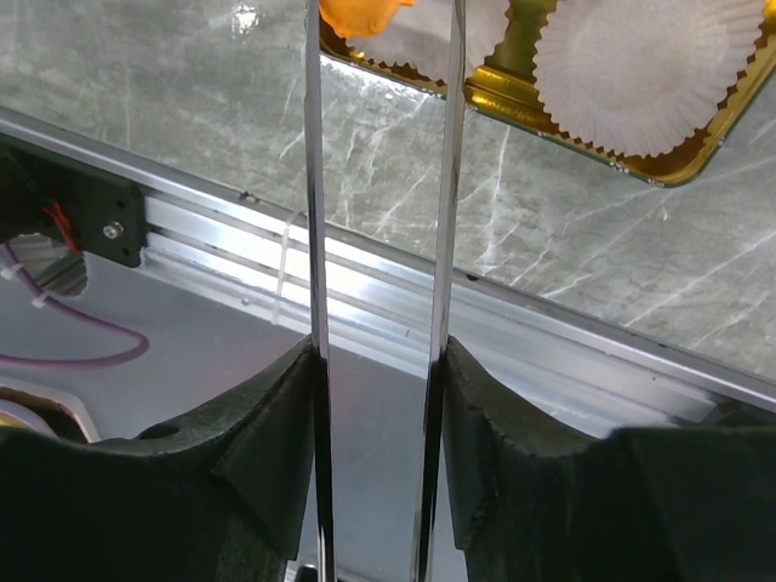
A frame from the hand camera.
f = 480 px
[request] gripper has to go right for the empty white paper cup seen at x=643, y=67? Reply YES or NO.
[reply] YES
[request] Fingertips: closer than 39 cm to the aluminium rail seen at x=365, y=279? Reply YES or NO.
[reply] YES
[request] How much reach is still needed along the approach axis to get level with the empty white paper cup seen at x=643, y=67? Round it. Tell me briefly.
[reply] Roughly 13 cm.
